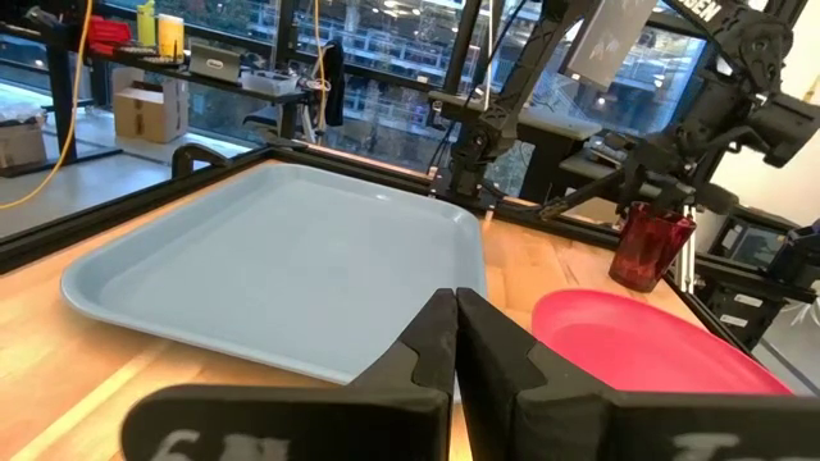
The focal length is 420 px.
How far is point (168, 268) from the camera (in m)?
0.398
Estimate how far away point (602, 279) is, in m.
0.638
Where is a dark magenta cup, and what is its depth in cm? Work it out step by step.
Location: (647, 250)
Edge pixels: (636, 289), (664, 212)
Apparent size = √((664 − 636)² + (289 − 212)²) = 82 px
Physical size ≈ 12.0 cm
Distance = focal length × physical size / apparent size = 420 × 12.0 / 82 = 61.5 cm
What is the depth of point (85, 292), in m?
0.322
